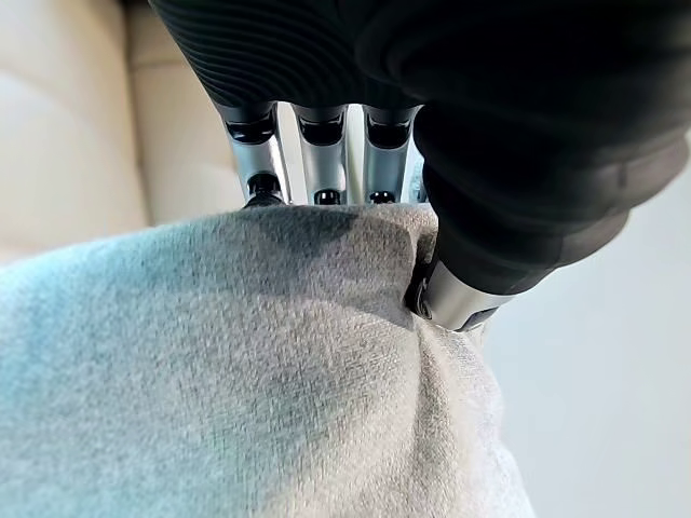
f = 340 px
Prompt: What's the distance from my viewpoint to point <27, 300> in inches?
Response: 3.6

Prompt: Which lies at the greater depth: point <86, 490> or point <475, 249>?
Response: point <86, 490>

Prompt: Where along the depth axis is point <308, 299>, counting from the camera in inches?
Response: 3.1

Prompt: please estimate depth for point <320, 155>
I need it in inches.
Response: 5.3

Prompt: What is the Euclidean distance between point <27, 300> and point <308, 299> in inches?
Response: 3.2

